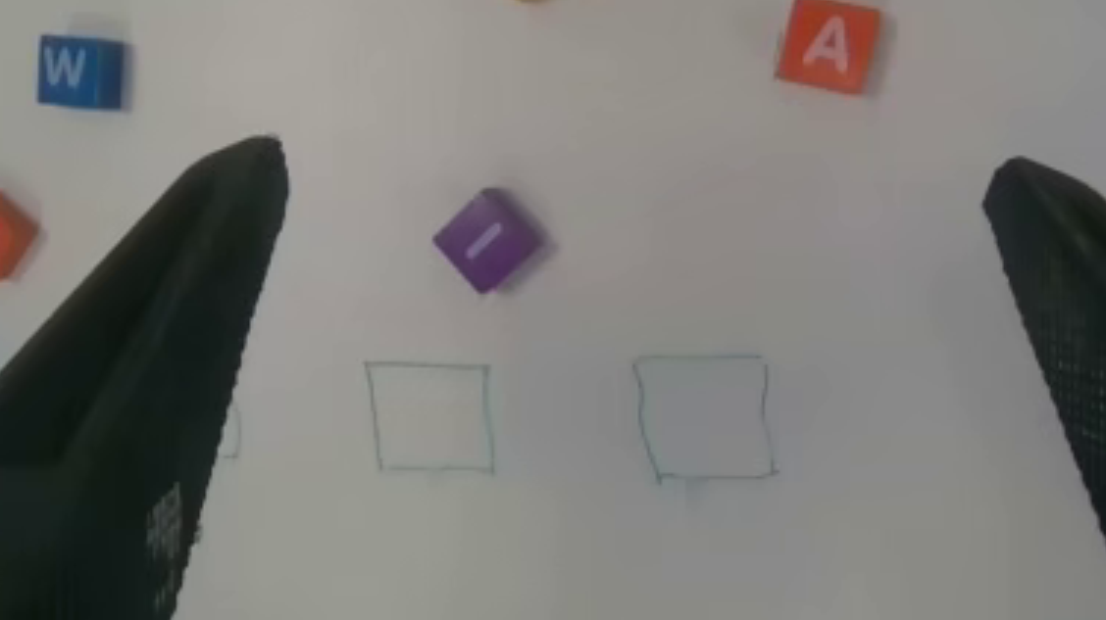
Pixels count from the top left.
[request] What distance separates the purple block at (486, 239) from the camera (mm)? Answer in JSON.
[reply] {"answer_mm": 363}
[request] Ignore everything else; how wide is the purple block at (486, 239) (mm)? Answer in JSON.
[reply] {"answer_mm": 32}
